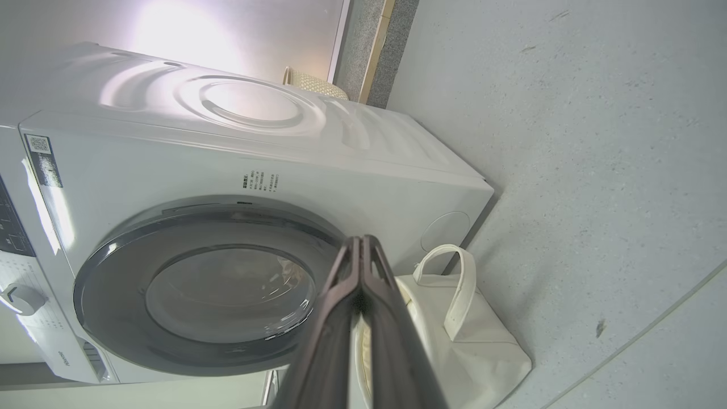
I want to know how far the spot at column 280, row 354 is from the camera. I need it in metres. Depth: 0.601 metres.
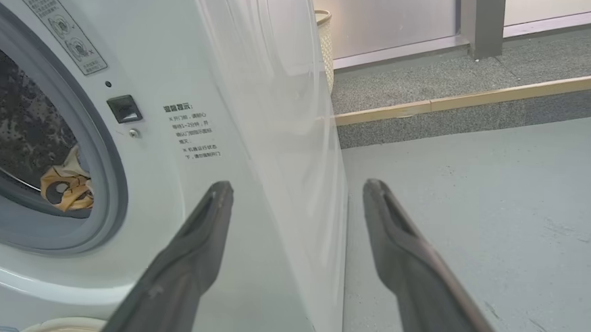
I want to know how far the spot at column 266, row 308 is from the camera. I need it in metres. Depth: 0.386 metres.
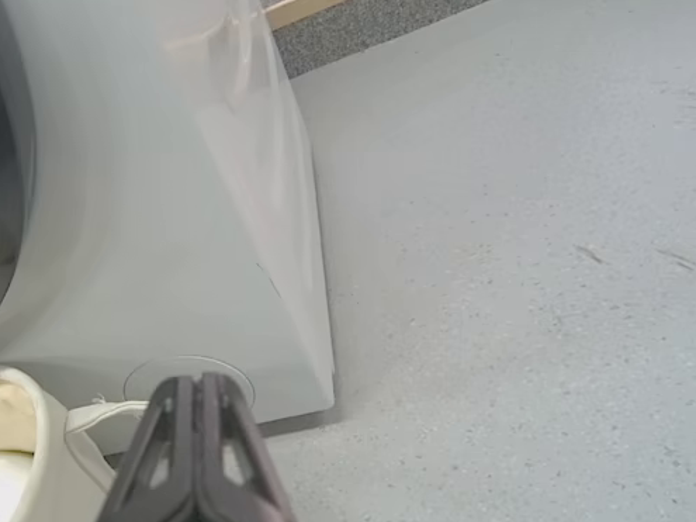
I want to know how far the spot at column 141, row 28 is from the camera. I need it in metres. Depth: 0.366 metres.
